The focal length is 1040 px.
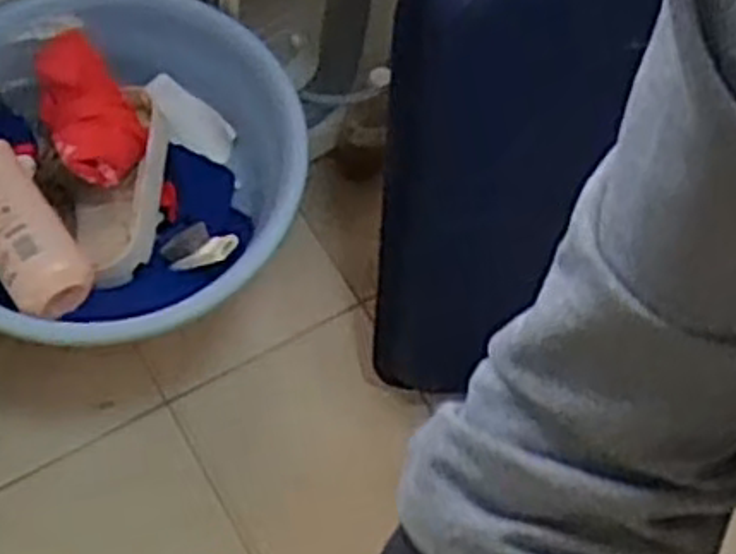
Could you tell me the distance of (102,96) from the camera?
109.2 centimetres

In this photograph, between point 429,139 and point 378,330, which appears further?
point 378,330

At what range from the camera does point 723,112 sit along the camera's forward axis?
31.0 centimetres

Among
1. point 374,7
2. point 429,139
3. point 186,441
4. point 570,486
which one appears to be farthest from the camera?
point 374,7

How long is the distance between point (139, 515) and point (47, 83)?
0.560 m

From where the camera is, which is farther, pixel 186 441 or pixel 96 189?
pixel 186 441

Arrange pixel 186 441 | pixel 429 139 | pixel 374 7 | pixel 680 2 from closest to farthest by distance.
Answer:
pixel 680 2, pixel 429 139, pixel 186 441, pixel 374 7

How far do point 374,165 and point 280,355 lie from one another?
1.022 feet

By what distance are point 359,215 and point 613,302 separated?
1131 millimetres

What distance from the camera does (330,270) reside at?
1.465 metres

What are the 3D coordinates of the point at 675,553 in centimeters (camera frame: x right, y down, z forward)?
(10.9, 9.9, 39.4)

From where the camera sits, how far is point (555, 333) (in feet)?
1.249

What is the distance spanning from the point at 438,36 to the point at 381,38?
1.775 feet

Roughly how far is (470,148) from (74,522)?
0.668 m

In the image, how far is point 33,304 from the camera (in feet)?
3.191

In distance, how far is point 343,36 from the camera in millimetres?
1583

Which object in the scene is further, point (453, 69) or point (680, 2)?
point (453, 69)

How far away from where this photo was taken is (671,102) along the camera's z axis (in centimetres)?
33.2

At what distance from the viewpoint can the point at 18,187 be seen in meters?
1.026

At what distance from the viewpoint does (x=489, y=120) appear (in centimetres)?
118.9

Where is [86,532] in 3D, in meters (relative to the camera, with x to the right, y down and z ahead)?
(-0.352, 0.320, 1.274)

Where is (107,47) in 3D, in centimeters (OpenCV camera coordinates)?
(-29.5, -26.1, 113.7)

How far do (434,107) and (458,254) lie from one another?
0.228 metres
